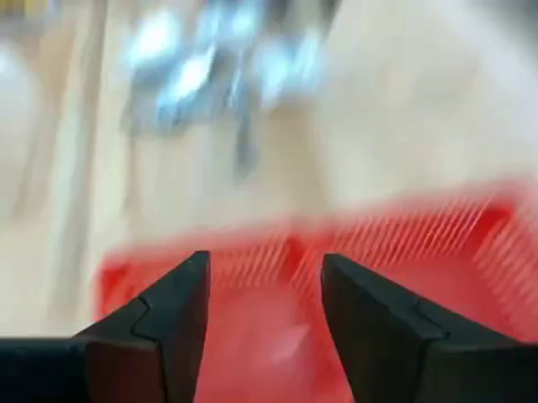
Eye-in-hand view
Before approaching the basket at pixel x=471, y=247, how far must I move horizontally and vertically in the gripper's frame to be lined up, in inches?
7 inches to the right and 3 inches down.
